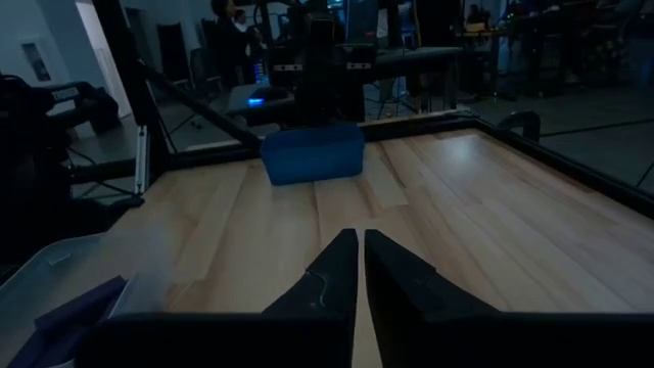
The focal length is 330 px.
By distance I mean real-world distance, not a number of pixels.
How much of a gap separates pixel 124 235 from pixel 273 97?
655 mm

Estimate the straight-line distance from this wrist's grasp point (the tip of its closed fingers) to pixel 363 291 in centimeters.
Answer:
24.3

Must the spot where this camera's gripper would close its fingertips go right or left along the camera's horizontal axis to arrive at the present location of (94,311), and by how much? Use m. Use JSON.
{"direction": "left", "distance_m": 0.244}

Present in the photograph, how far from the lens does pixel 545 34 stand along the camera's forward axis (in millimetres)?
3886

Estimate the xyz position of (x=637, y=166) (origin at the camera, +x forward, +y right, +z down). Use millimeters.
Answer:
(2214, 2067, -129)

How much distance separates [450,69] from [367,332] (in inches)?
40.44

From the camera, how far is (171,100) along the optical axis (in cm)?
72.5

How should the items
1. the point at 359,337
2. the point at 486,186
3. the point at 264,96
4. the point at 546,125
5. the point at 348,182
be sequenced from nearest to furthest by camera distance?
the point at 359,337 → the point at 486,186 → the point at 348,182 → the point at 264,96 → the point at 546,125

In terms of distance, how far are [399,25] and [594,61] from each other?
169.15 inches

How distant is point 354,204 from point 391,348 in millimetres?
421

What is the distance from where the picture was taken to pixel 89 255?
0.429m

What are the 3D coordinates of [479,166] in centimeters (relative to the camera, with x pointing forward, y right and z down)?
(57.6, 26.1, -3.3)

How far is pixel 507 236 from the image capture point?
38.8 centimetres

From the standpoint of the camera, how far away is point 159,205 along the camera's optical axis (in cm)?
58.2

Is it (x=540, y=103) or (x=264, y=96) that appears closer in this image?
(x=264, y=96)

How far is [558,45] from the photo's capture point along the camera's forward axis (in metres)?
3.913

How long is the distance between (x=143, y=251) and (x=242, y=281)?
0.579ft

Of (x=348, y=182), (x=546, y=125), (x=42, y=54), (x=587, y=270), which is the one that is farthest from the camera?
(x=42, y=54)

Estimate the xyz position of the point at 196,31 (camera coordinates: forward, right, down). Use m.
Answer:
(4.551, -1.837, -2.126)

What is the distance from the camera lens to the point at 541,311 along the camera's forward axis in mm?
287

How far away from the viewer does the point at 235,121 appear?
0.988 m

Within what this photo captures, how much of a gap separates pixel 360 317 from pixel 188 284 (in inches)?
7.95

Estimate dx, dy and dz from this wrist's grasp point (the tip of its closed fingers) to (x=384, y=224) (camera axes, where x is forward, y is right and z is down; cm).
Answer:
(33.5, 6.3, 3.4)

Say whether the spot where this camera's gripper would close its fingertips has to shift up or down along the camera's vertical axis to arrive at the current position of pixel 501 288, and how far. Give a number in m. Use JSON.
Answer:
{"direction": "down", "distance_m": 0.081}

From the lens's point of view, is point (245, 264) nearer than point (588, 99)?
Yes

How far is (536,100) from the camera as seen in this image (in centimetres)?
395.4
